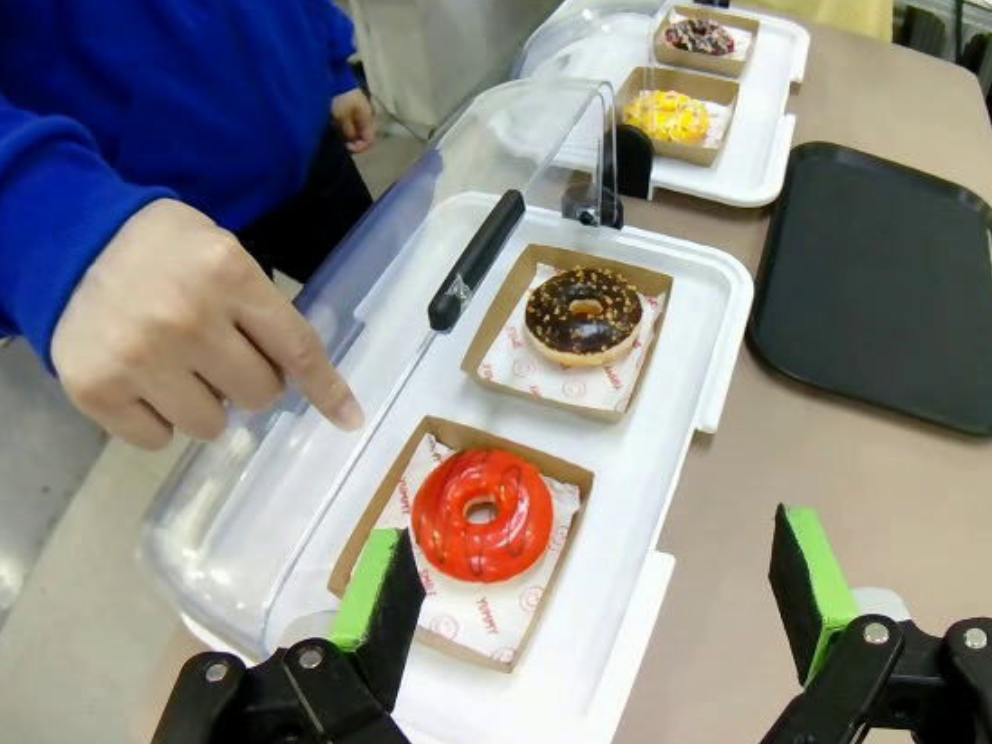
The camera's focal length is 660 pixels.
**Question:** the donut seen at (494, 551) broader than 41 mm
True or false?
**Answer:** True

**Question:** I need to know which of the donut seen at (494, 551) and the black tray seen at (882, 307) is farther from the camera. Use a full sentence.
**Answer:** Of the donut seen at (494, 551) and the black tray seen at (882, 307), the one farther from the camera is the black tray.

